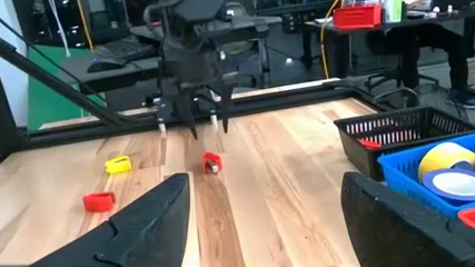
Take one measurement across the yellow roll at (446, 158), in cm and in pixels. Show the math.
Real size ≈ 5.5 cm
Edge pixels: (420, 164), (473, 153)
Size in the image = √((473 - 420)² + (164 - 153)²) = 54 px
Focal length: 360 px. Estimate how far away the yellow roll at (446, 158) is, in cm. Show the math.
Distance from the camera = focal length · real size / size in the image = 360 · 5.5 / 54 = 36.7 cm
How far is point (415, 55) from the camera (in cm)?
258.1
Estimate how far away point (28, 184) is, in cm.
57.5
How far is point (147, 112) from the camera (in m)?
0.782
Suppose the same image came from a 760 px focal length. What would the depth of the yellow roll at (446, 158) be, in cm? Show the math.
Distance from the camera = focal length · real size / size in the image = 760 · 5.5 / 54 = 77.4 cm
